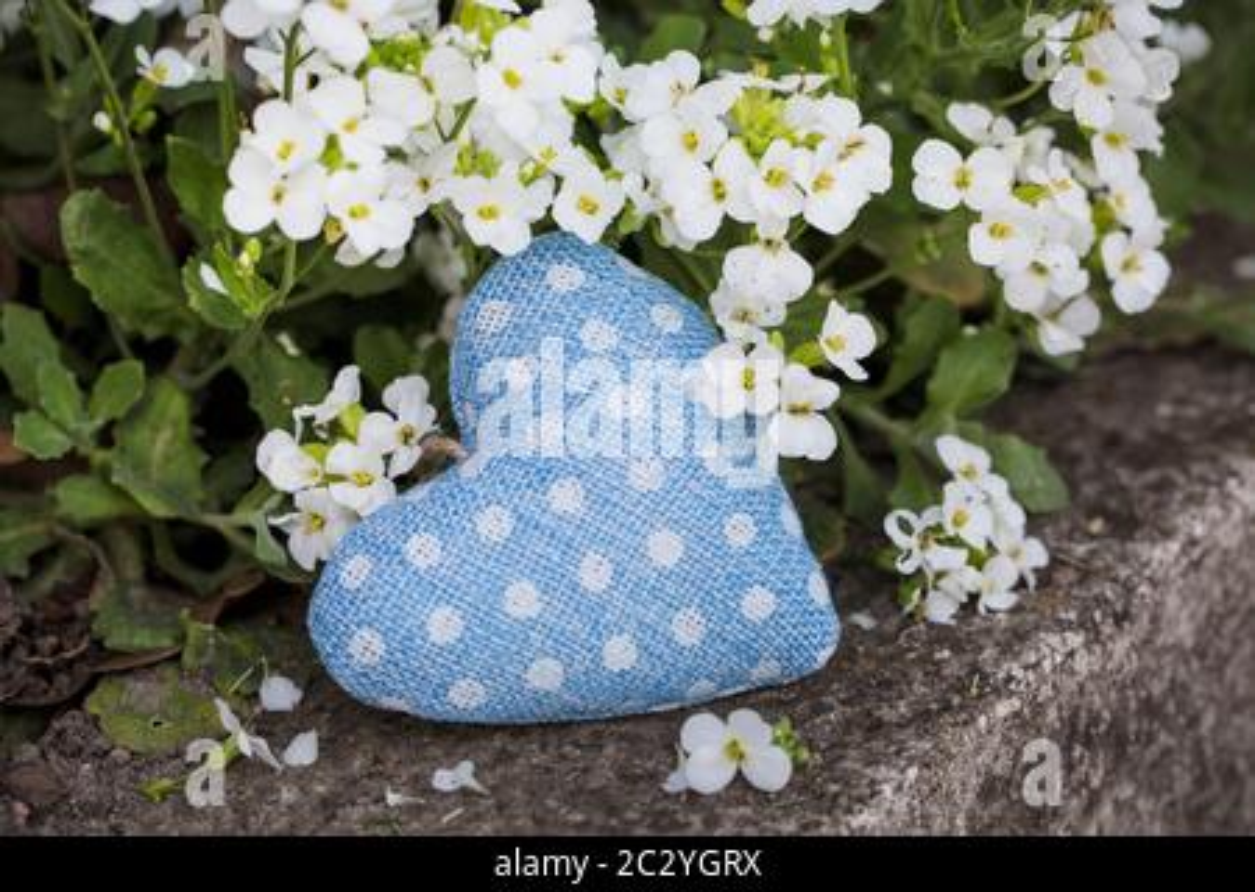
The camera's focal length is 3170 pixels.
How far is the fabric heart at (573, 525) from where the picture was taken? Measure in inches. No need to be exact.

20 inches

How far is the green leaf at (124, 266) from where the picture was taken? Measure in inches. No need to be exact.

22 inches

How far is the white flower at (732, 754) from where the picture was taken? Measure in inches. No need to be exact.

19 inches

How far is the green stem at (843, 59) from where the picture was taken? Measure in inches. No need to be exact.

20 inches

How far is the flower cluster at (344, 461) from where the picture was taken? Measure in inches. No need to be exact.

20 inches

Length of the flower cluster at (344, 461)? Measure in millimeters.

33 millimeters

